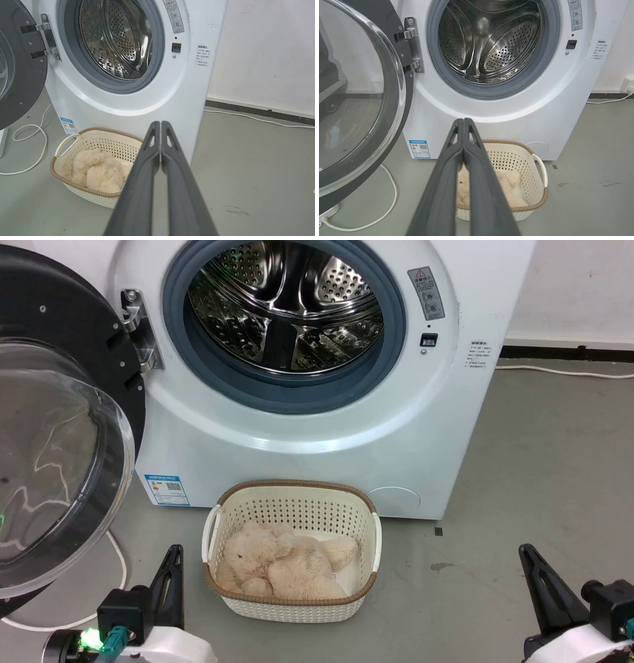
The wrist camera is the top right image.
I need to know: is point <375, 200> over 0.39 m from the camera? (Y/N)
Y
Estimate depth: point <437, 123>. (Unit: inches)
21.4 in
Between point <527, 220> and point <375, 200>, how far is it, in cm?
53.3 cm
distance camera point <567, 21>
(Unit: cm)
38.1 cm
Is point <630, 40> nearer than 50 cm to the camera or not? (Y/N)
N
